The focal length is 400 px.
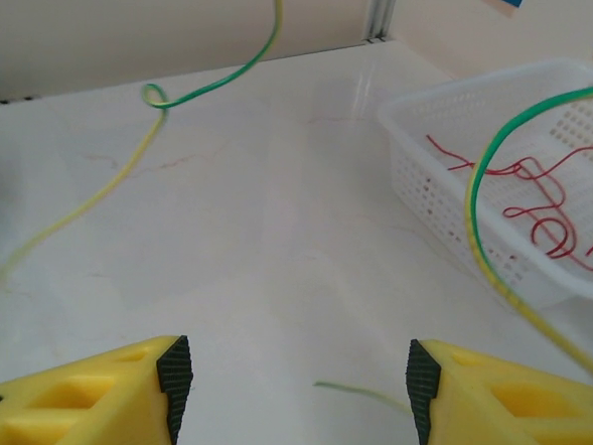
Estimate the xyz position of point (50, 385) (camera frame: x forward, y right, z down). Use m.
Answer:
(0.069, -0.043, 0.028)

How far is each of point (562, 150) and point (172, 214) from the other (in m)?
0.520

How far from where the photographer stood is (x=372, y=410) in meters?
0.304

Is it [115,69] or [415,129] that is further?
[115,69]

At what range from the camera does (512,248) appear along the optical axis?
0.958ft

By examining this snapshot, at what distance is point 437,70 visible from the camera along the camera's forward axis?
2.260 ft

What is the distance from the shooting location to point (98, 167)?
0.453 m

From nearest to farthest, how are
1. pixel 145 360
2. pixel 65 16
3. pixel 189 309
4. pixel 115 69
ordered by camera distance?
pixel 145 360 → pixel 189 309 → pixel 65 16 → pixel 115 69

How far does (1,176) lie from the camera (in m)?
0.430

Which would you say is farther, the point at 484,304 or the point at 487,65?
the point at 487,65

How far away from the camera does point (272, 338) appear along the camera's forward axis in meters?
0.335

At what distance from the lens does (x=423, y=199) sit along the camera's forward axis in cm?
40.6

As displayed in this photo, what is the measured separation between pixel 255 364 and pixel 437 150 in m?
0.327

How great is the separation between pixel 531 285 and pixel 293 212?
232 millimetres

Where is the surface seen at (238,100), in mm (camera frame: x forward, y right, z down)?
(569, -85, -177)

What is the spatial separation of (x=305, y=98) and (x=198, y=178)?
229 mm

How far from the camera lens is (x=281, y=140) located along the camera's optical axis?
517mm

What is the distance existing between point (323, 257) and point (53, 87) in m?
0.512

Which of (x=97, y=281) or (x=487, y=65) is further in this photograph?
(x=487, y=65)

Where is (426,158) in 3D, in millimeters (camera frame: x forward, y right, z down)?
(345, 113, -56)

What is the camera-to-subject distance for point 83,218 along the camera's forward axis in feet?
1.318

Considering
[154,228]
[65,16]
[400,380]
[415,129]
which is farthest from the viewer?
[65,16]

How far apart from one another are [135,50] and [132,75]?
4.1 cm
